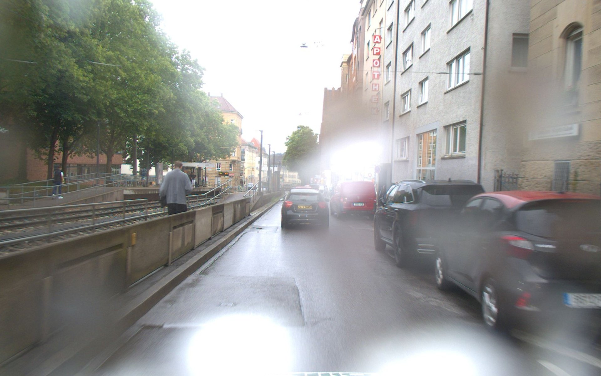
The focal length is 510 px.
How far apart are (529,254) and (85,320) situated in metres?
4.53

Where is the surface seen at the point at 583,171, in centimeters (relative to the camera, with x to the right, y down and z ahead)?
(642, -30, 1165)

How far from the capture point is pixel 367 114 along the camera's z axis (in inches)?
1829

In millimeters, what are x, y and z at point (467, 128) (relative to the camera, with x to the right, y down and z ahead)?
(6328, -2098, 19709)

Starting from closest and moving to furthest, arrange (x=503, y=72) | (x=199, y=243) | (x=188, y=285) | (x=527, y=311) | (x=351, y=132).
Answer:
(x=527, y=311)
(x=188, y=285)
(x=199, y=243)
(x=503, y=72)
(x=351, y=132)

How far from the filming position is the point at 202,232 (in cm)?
1135

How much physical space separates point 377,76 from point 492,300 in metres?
34.5

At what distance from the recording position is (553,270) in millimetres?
4980

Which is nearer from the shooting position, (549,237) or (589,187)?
(549,237)

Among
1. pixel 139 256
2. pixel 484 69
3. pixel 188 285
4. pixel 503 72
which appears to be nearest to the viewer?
pixel 139 256

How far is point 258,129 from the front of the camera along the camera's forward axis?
3302cm

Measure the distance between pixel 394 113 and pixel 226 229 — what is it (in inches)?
884

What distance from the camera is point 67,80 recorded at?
1168 inches

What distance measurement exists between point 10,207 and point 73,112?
49.8ft

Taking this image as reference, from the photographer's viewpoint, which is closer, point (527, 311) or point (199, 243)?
point (527, 311)

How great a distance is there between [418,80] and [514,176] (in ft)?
39.7

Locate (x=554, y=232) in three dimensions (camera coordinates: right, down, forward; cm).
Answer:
(235, 42, 477)

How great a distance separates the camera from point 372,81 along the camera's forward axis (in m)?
44.1

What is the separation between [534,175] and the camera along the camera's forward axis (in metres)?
14.1

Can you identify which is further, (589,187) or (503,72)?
(503,72)

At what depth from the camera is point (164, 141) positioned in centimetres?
6518

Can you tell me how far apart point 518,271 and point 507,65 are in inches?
569

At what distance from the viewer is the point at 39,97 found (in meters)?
32.3
